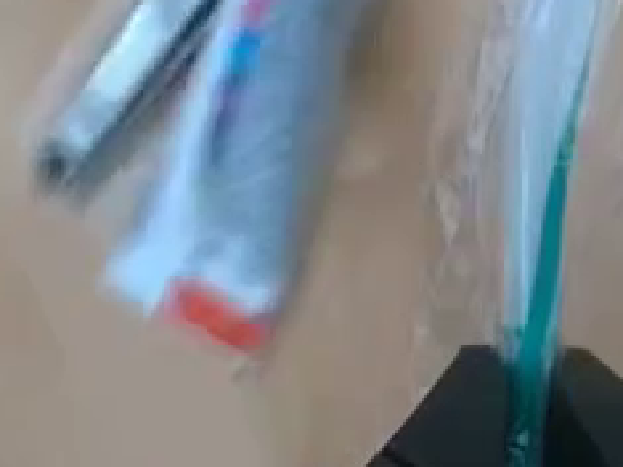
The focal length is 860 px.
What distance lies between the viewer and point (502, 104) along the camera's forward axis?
0.496ft

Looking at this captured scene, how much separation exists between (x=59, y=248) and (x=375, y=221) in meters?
0.08

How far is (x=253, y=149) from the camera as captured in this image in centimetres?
16.2

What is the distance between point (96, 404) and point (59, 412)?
0.035 feet

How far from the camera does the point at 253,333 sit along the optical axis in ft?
0.57

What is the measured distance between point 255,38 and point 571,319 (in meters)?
0.07

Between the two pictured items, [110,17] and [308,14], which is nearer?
[308,14]

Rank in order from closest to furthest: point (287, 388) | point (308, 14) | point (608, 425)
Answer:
1. point (608, 425)
2. point (308, 14)
3. point (287, 388)

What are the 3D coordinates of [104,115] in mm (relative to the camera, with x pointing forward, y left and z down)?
(187, 41, -24)

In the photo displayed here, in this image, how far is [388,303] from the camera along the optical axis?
0.541 ft

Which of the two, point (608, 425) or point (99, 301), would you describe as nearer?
point (608, 425)

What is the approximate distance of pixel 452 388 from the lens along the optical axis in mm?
90

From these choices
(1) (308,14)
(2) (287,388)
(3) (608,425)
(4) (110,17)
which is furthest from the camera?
(4) (110,17)

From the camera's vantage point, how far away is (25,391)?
209 mm

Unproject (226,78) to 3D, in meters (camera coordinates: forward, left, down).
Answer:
(0.160, 0.014, -0.028)

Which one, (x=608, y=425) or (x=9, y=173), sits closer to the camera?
(x=608, y=425)

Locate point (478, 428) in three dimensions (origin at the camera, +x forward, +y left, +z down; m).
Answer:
(0.079, -0.016, 0.018)

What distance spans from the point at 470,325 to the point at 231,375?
0.05 metres

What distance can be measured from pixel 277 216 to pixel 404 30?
0.139 feet

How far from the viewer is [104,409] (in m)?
0.20

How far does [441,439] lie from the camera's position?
77mm

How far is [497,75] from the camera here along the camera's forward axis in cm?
15.3

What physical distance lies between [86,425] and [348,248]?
76mm
